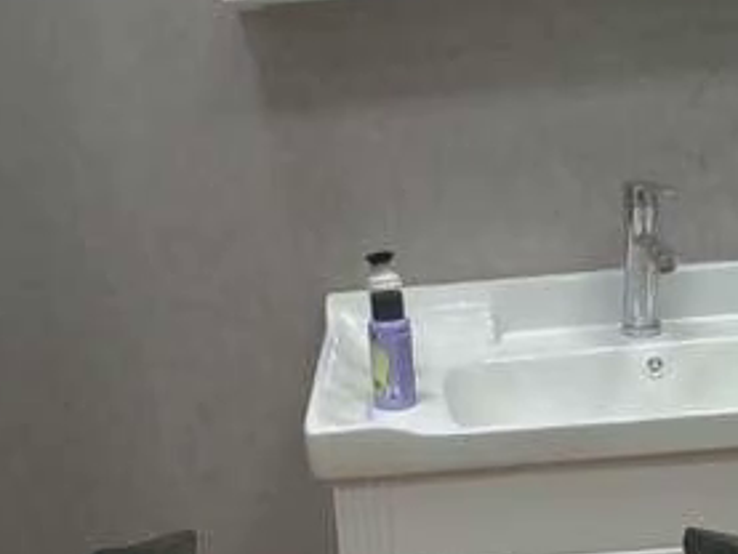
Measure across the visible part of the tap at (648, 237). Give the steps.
Physical size ≈ 18.8 cm
Edge pixels: (647, 334), (650, 185)
Size in the image = √((650 - 647)² + (334 - 185)²) = 149 px
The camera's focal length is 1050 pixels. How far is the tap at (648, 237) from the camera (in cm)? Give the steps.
Distance = focal length · physical size / size in the image = 1050 · 18.8 / 149 = 132.5 cm
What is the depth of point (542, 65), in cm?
131.4
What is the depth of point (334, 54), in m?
1.31
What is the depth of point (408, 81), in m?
1.32
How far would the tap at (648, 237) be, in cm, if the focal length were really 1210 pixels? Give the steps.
Distance = focal length · physical size / size in the image = 1210 · 18.8 / 149 = 152.7 cm
